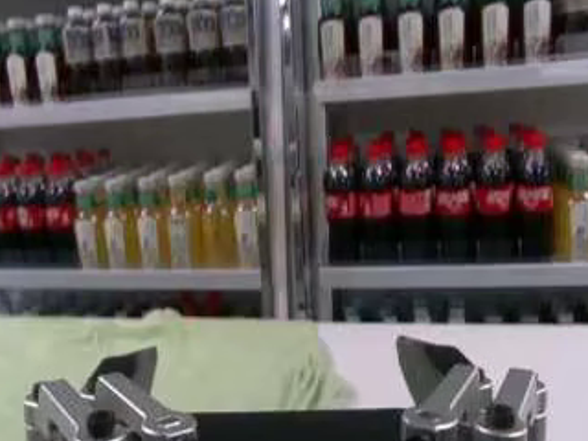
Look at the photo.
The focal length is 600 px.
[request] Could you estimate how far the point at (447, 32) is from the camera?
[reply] Estimated at 112.4 cm.
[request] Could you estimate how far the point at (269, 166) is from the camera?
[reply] Estimated at 107.6 cm.
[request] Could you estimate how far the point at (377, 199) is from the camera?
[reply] Estimated at 115.9 cm.
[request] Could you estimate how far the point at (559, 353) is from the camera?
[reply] Estimated at 55.6 cm.
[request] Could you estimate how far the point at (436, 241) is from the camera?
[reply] Estimated at 116.4 cm.
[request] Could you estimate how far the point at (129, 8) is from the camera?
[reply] Estimated at 123.8 cm.
